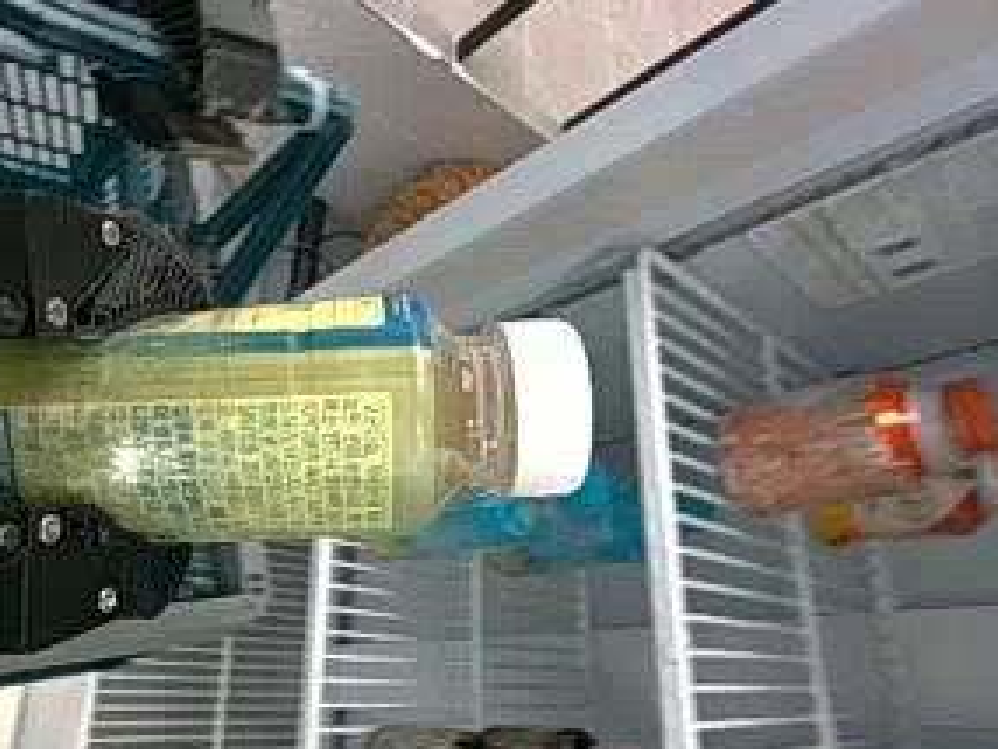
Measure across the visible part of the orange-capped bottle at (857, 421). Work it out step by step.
Physical size: about 5.8 cm
Edges: (850, 383), (870, 493)
Size in pixels = sqrt((870 - 850)^2 + (493 - 383)^2) = 112 px
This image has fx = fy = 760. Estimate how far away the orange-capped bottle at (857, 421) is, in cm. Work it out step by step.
Depth = focal length * physical size / size in pixels = 760 * 5.8 / 112 = 39.4 cm
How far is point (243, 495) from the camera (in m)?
0.15
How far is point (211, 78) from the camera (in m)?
0.20
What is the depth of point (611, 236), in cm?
45.4
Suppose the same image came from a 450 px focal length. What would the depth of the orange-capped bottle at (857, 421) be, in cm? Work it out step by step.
Depth = focal length * physical size / size in pixels = 450 * 5.8 / 112 = 23.3 cm
